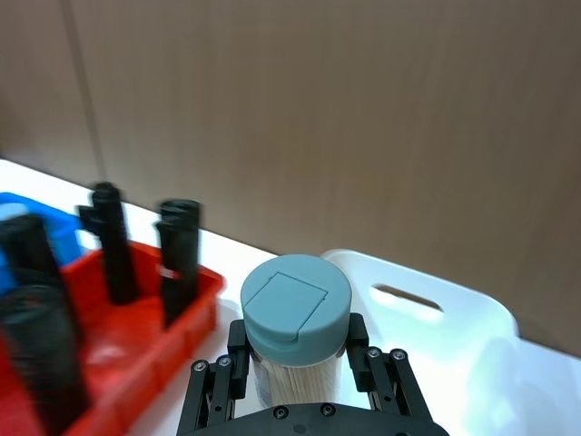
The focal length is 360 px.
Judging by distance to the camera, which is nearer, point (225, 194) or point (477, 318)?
point (477, 318)

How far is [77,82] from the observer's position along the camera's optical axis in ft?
2.01

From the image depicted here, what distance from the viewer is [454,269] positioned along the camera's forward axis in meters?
0.47

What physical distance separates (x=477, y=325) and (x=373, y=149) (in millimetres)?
229

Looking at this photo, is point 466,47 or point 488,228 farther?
point 488,228

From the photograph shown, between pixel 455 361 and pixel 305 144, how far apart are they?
317mm

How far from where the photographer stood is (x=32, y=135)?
28.89 inches

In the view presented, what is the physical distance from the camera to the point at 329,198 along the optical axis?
19.71 inches

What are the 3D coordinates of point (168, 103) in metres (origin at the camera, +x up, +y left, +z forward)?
(0.177, 0.185, 0.547)

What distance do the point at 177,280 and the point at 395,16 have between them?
36.1 centimetres

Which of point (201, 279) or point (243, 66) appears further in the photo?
point (243, 66)

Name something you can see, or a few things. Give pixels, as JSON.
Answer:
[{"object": "clear jar", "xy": [297, 310]}]

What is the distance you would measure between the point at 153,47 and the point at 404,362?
54.2 cm

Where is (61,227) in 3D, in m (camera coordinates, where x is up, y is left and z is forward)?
(-0.013, 0.330, 0.514)

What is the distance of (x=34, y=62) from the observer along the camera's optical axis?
2.082ft

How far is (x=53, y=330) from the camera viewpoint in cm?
24.4

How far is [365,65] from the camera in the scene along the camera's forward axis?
40.2 centimetres

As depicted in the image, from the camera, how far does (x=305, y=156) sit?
0.49 m
